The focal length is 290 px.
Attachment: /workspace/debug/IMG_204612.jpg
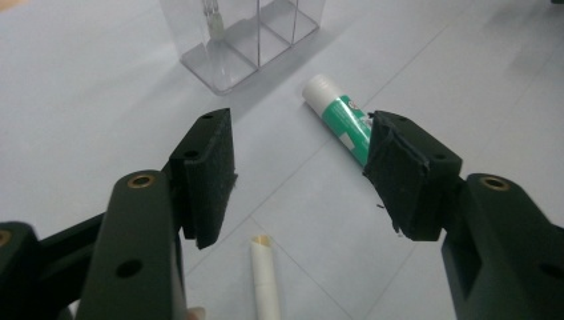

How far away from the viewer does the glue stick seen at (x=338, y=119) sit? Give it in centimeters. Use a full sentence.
The glue stick seen at (x=338, y=119) lies at roughly 20.5cm from the camera.
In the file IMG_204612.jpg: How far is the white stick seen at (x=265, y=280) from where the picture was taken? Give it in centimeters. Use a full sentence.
By my estimate, the white stick seen at (x=265, y=280) is 16.6cm from the camera.
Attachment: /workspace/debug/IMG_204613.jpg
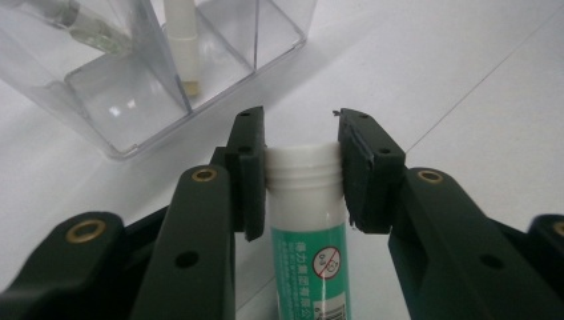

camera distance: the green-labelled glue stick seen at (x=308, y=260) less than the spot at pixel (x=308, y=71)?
yes
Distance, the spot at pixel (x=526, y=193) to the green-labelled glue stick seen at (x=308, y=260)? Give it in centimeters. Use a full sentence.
Measured point to point, the spot at pixel (x=526, y=193) and the green-labelled glue stick seen at (x=308, y=260) are 13.4cm apart.
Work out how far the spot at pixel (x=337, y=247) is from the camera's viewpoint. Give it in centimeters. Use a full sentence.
From where the picture was taken, the spot at pixel (x=337, y=247) is about 9.9cm away.
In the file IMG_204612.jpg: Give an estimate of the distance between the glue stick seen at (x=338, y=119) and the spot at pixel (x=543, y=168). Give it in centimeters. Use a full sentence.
A string stretched from the glue stick seen at (x=338, y=119) to the spot at pixel (x=543, y=168) would measure 16.5cm.
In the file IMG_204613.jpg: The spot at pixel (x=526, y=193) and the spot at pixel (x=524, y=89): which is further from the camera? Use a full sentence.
When the spot at pixel (x=526, y=193) and the spot at pixel (x=524, y=89) are compared by camera distance, the farther is the spot at pixel (x=524, y=89).
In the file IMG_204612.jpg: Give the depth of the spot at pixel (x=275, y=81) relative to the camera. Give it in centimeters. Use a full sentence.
The spot at pixel (x=275, y=81) has a depth from the camera of 24.4cm.
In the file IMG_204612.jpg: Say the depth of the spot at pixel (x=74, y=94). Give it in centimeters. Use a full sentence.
By my estimate, the spot at pixel (x=74, y=94) is 22.6cm from the camera.
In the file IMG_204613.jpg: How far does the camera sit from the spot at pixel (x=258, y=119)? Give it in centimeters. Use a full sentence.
The spot at pixel (x=258, y=119) appears at a camera distance of 10.7cm.
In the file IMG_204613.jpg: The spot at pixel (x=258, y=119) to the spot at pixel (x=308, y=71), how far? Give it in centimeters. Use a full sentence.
Measured point to point, the spot at pixel (x=258, y=119) and the spot at pixel (x=308, y=71) are 7.1cm apart.
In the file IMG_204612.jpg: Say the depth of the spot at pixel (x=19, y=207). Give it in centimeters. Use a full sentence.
The camera is separated from the spot at pixel (x=19, y=207) by 18.5cm.
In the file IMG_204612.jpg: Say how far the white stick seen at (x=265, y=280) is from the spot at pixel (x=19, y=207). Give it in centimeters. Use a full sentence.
The 3D distance between the white stick seen at (x=265, y=280) and the spot at pixel (x=19, y=207) comes to 16.6cm.
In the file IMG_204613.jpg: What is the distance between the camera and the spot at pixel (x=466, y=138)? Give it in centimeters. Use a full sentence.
The camera's distance to the spot at pixel (x=466, y=138) comes out to 16.0cm.
